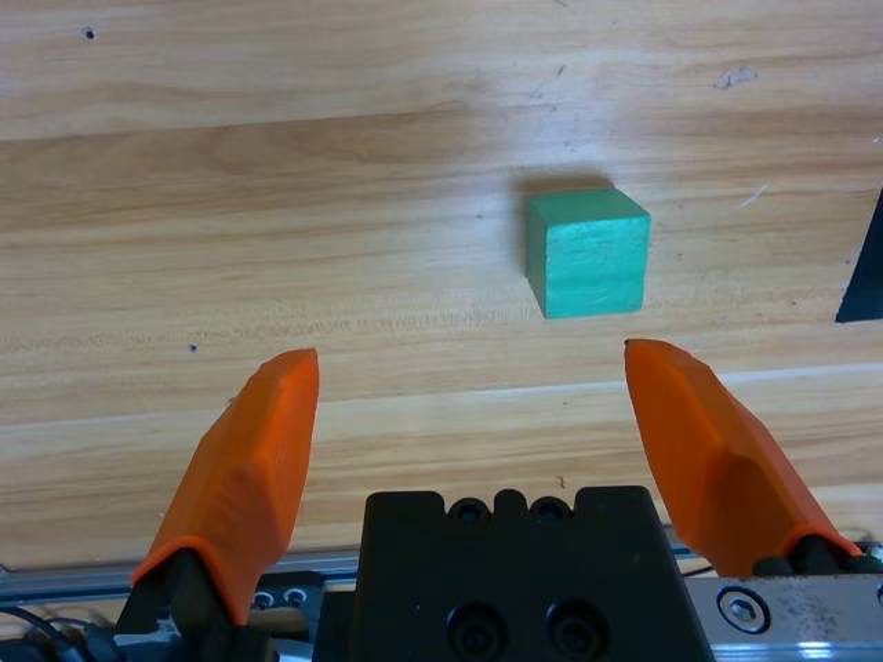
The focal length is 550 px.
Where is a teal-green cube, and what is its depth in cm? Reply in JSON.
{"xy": [587, 235], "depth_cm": 20.5}
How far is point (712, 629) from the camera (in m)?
0.064
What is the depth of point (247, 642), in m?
0.079
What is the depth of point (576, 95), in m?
0.218
